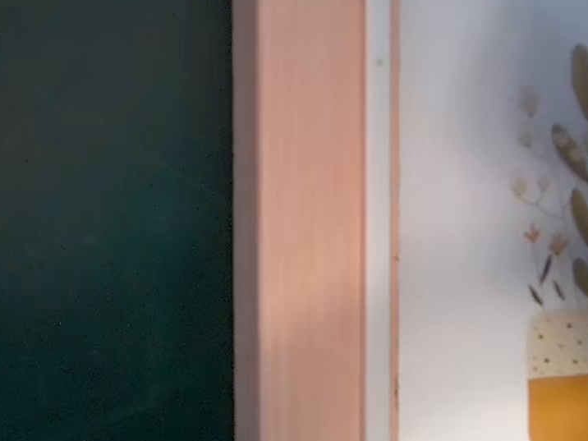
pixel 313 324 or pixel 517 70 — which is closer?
pixel 313 324

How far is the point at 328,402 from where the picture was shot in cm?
7.9

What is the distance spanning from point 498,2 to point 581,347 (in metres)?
0.064

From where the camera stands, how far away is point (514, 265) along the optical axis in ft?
0.333

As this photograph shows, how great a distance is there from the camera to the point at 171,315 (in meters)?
0.092

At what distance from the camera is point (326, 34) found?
3.24 inches

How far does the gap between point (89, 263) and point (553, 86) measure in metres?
0.088

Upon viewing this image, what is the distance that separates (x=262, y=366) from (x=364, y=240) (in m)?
0.023

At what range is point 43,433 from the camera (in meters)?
0.087

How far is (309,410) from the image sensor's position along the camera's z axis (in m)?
0.078

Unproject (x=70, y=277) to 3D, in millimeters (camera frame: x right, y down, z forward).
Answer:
(-35, 9, 88)

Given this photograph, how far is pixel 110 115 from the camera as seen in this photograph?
3.55 inches

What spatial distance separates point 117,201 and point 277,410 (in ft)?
0.132

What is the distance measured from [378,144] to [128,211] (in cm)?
4.1

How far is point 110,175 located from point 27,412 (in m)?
0.037

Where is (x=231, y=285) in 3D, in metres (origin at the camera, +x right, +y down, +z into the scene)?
(-0.010, 0.011, 0.094)

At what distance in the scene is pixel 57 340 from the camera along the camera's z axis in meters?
0.087

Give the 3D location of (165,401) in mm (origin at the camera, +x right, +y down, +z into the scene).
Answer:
(-21, 28, 91)

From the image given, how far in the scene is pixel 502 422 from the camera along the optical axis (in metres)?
0.101

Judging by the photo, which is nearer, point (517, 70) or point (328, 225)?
point (328, 225)
